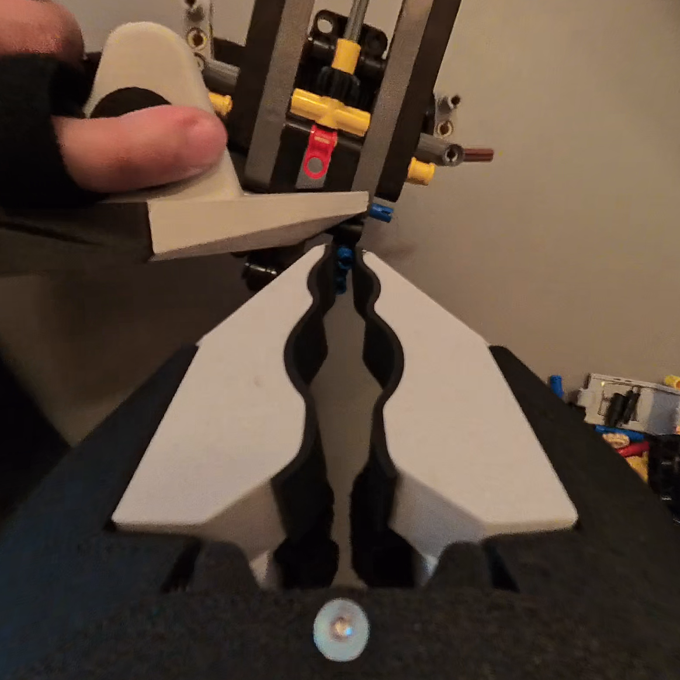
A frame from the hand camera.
Measured from the camera, the assembly at (336,108) is 13 cm away.
Measured from the camera, pixel (204,614) is 5 cm away.
Measured from the camera, pixel (437,285) is 23 cm away.
Measured from the camera, pixel (304,131) is 14 cm away.
Measured from the camera, pixel (273,513) is 7 cm away.
Measured from the camera, pixel (335,146) is 14 cm away.
The camera is separated from pixel (19,487) by 22 cm.
